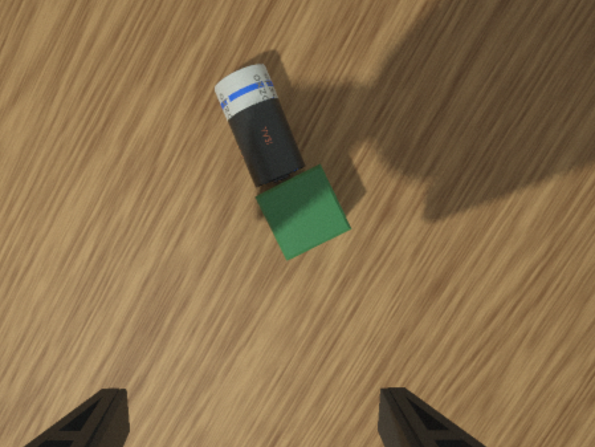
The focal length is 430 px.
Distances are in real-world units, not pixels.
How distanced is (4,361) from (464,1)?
0.981ft

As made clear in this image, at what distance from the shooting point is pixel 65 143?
0.682 feet

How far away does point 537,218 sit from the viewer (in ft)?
0.751

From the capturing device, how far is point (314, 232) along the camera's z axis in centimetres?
18.9

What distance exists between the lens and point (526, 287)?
23.1cm

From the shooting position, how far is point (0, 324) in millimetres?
211

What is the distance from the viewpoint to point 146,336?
218 millimetres

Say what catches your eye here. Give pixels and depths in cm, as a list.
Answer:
- cube [304,212]: 18.8 cm
- battery [259,125]: 18.9 cm

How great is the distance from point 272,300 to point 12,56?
181mm

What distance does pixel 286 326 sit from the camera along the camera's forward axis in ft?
0.732

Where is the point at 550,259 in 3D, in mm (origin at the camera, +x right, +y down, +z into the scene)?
(126, 19, 231)

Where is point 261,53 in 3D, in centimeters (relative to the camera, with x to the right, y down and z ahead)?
(-1.9, -8.3, 21.3)

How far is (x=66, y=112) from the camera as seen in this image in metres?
0.207
